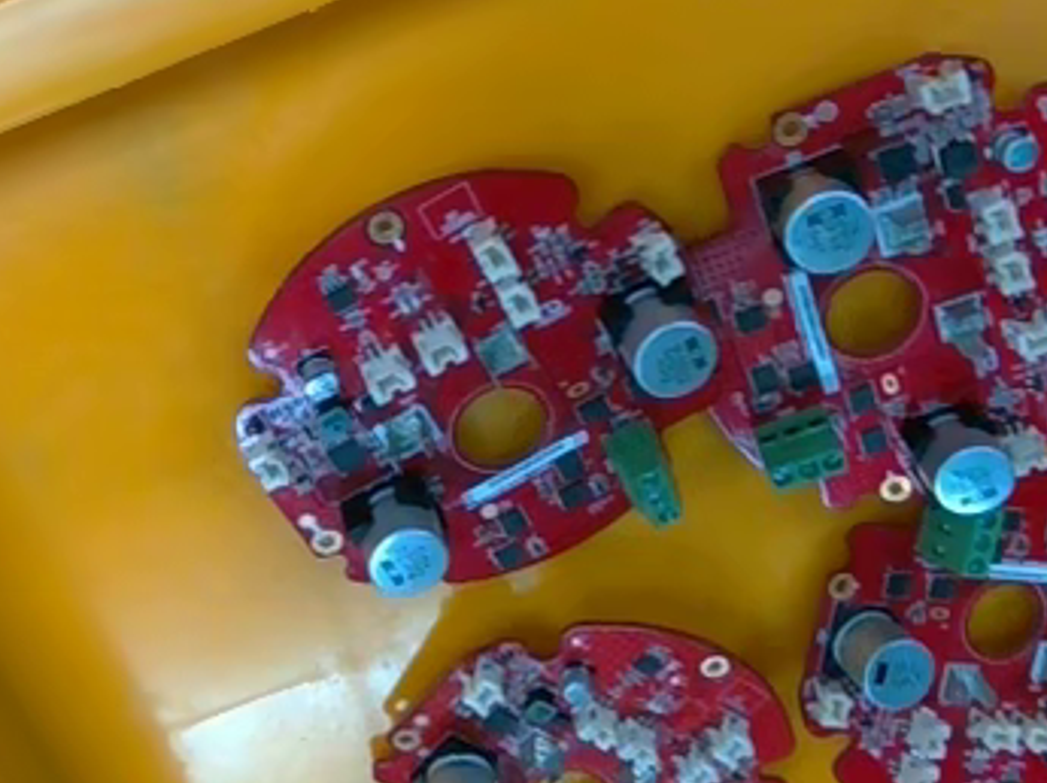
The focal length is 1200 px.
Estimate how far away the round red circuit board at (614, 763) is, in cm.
27.1
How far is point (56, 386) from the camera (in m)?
0.228
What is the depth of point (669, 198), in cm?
22.7
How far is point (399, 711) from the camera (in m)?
0.268
